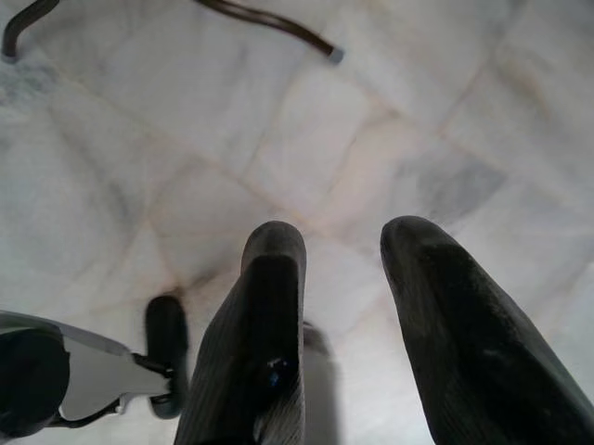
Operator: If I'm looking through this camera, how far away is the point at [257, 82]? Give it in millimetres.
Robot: Its depth is about 688 mm.
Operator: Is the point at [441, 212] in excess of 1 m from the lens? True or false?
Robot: False.
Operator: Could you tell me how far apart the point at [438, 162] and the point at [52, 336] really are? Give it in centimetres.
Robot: Roughly 60.5 cm.
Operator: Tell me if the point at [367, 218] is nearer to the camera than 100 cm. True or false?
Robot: True.
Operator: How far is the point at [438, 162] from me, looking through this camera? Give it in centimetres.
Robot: Roughly 65.9 cm.
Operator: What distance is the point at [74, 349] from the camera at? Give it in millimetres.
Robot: About 349 mm from the camera.
